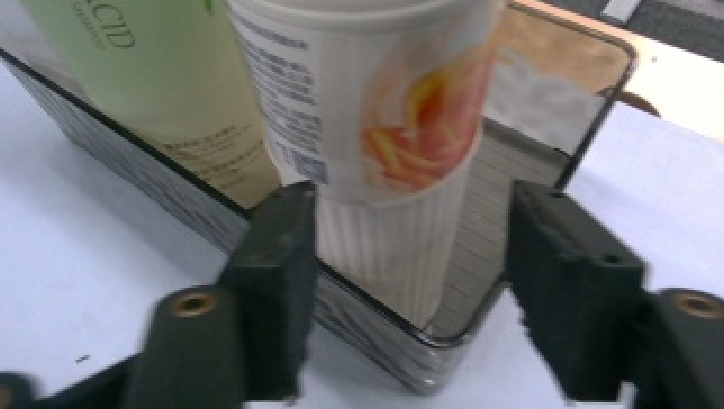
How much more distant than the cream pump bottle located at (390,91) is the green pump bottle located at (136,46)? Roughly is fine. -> 0.07 meters
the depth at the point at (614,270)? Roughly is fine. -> 0.07 meters
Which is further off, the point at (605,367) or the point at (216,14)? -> the point at (216,14)
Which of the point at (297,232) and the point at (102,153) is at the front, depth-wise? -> the point at (297,232)
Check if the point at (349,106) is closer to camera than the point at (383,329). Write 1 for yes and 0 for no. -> 1
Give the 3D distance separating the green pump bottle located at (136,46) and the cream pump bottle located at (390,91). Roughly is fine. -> 0.11 meters
